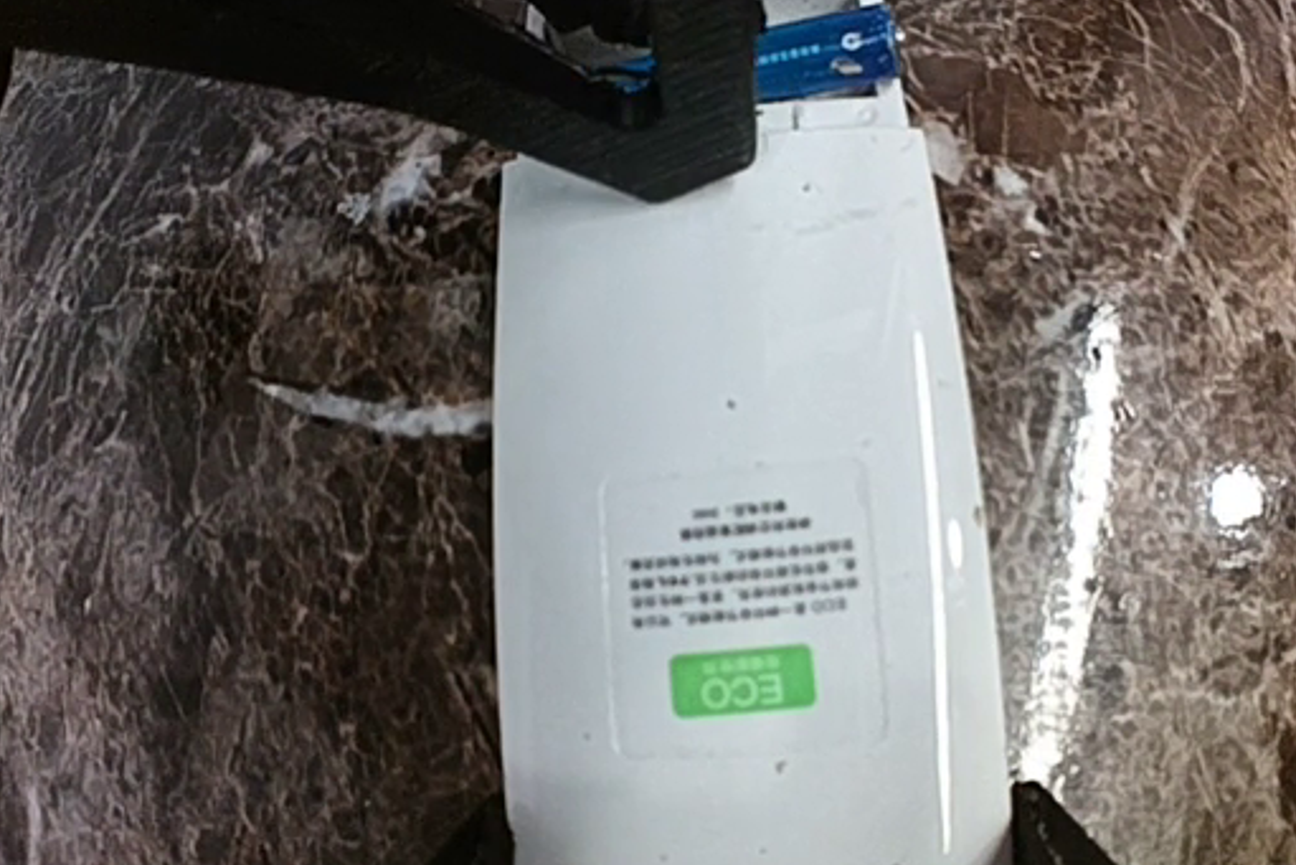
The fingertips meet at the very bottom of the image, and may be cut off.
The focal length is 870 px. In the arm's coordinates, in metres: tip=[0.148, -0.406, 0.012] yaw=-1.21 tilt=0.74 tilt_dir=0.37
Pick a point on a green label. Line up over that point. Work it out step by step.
Green label: pixel (741, 688)
Going straight down, the gripper lands at: (768, 834)
Offset right in the picture ≈ -0.002 m
Offset up in the picture ≈ 0.018 m
Picture right, in the arm's axes = (cos(yaw), sin(yaw)) = (cos(-1.21), sin(-1.21)) = (0.353, -0.936)
Picture up, in the arm's axes = (-sin(yaw), cos(yaw)) = (0.936, 0.353)
Move = offset right × picture right + offset up × picture up = -0.002 × (0.353, -0.936) + 0.018 × (0.936, 0.353) = (0.016, 0.008) m
New position = tip + move = (0.148, -0.406) + (0.016, 0.008) = (0.164, -0.398) m
Distance to move = √(0.016² + 0.008²) = 0.018 m
Already lined up (within 0.02 m)? 0.018 < 0.02, so yes
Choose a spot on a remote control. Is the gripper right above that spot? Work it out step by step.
Remote control: pixel (744, 523)
Going straight down, the gripper lands at: (768, 834)
Offset right in the picture ≈ -0.001 m
Offset up in the picture ≈ 0.036 m
Picture right, in the arm's axes = (cos(yaw), sin(yaw)) = (cos(-1.21), sin(-1.21)) = (0.353, -0.936)
Picture up, in the arm's axes = (-sin(yaw), cos(yaw)) = (0.936, 0.353)
Move = offset right × picture right + offset up × picture up = -0.001 × (0.353, -0.936) + 0.036 × (0.936, 0.353) = (0.033, 0.014) m
New position = tip + move = (0.148, -0.406) + (0.033, 0.014) = (0.181, -0.392) m
Distance to move = √(0.033² + 0.014²) = 0.036 m
Lined up (within 0.02 m)? 0.036 ≥ 0.02, so no
